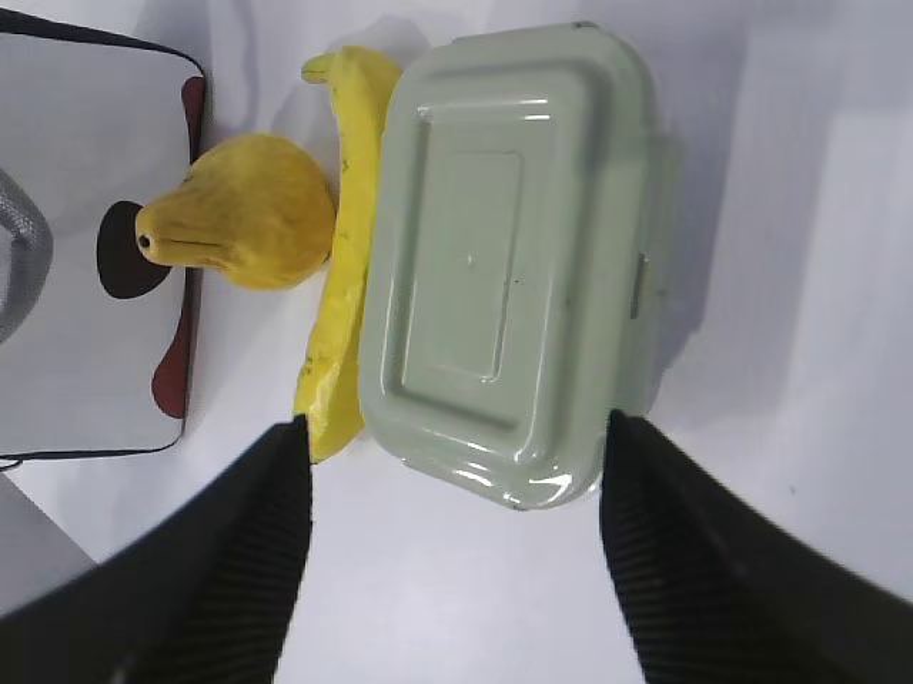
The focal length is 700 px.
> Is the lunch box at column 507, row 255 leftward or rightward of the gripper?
Right, no doubt.
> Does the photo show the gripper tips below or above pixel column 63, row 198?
The gripper tips appear below pixel column 63, row 198 in the photo.
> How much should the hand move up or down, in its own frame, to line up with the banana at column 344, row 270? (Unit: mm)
Move the gripper 31mm down.
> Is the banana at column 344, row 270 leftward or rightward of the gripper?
Left, no doubt.
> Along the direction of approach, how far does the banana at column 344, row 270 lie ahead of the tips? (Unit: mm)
178mm or so.
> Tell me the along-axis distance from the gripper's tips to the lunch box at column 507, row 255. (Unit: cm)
10.2cm from the fingertips.
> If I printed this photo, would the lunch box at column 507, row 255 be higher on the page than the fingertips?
Yes.
